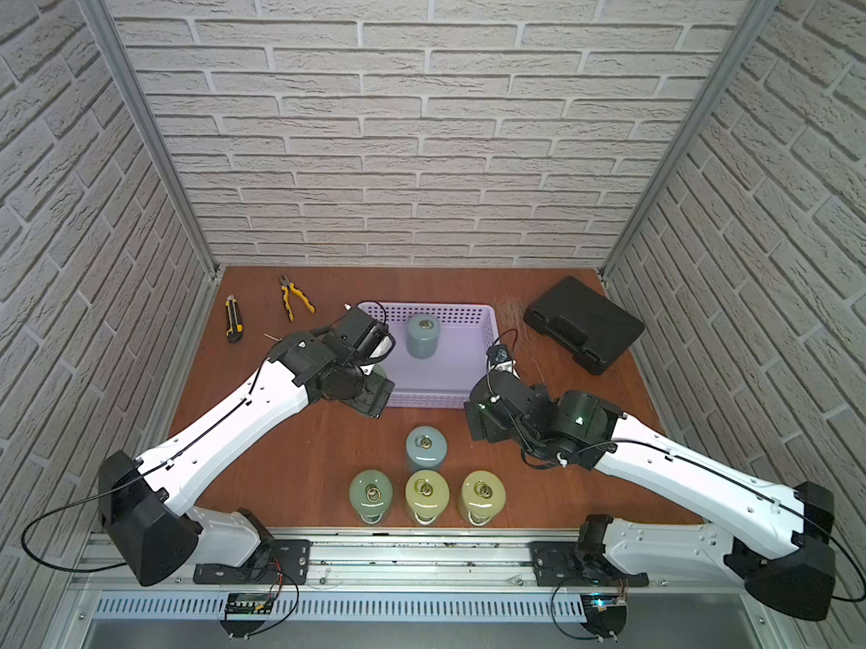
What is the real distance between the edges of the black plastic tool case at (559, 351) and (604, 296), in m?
0.21
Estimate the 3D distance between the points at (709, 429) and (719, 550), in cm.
47.2
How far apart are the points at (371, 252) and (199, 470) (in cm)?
88.6
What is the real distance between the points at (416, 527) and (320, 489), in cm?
20.3
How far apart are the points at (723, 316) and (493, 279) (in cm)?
53.8
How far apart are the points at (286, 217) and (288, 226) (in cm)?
3.1
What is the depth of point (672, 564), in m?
0.55
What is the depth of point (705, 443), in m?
0.89
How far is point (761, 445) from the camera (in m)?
0.75
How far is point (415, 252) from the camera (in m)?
1.23
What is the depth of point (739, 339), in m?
0.80
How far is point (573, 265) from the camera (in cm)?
125.4
